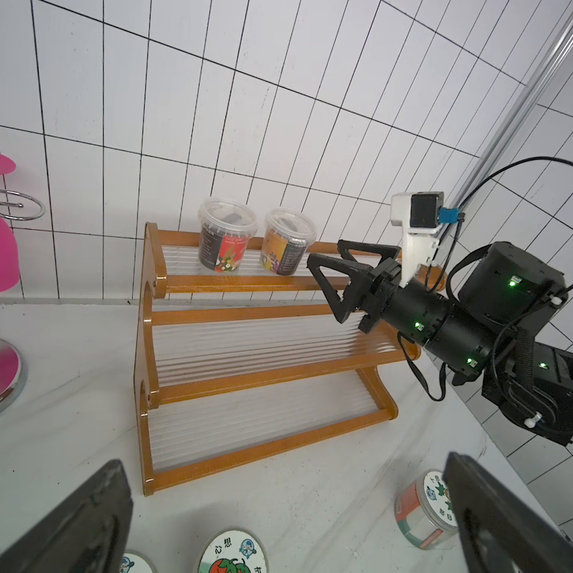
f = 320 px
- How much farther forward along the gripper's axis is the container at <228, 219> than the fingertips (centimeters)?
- 29.4 cm
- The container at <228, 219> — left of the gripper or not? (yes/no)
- Yes
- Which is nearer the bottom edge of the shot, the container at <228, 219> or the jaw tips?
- The jaw tips
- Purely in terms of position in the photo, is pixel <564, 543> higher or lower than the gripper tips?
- Lower
